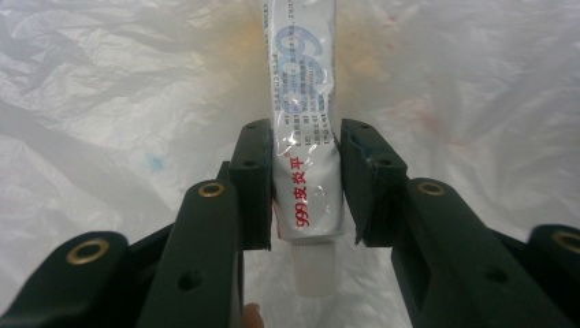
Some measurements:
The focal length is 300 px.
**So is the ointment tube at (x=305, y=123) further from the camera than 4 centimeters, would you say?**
Yes

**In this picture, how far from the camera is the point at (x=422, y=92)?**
17.1 centimeters

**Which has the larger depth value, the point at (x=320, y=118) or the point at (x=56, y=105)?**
The point at (x=56, y=105)

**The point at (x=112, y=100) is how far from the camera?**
16.5 centimeters

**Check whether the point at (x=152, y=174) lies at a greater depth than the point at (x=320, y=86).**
Yes

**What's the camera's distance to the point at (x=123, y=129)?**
15.8 centimeters

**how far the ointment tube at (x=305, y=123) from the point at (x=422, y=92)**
11.0 centimeters

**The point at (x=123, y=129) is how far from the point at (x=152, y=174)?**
3.3 centimeters

